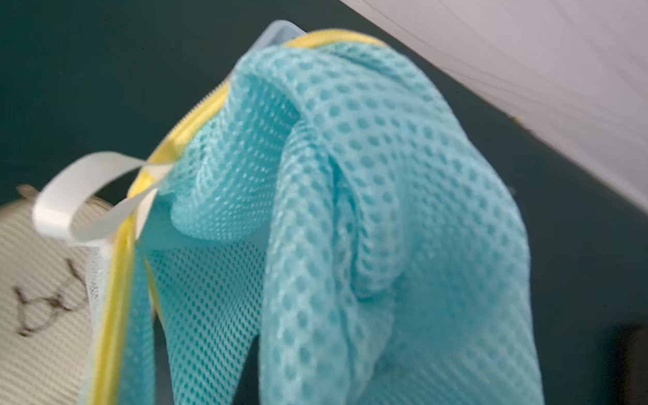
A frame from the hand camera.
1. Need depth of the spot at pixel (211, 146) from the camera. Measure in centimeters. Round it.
9cm
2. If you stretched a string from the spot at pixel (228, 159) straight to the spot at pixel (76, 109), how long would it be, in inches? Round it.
15in
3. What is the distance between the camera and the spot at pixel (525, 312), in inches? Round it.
4in
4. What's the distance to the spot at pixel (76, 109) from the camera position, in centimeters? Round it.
36cm
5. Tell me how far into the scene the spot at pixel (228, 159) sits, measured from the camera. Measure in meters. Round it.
0.08m
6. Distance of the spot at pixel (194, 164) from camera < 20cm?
yes
